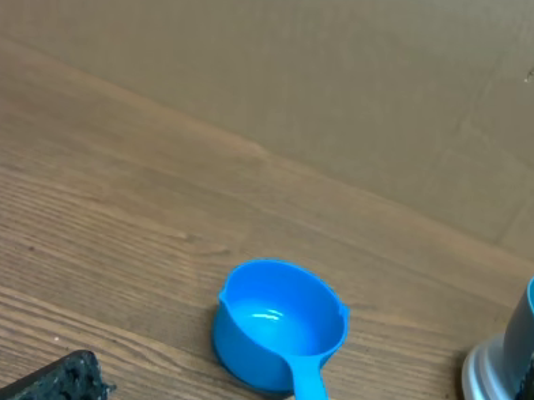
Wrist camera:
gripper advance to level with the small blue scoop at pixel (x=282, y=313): 20 cm
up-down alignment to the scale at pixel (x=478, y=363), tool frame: down: 19 cm
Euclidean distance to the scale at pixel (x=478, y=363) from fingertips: 31 cm
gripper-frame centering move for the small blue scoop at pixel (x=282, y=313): left: 3 cm; down: 14 cm
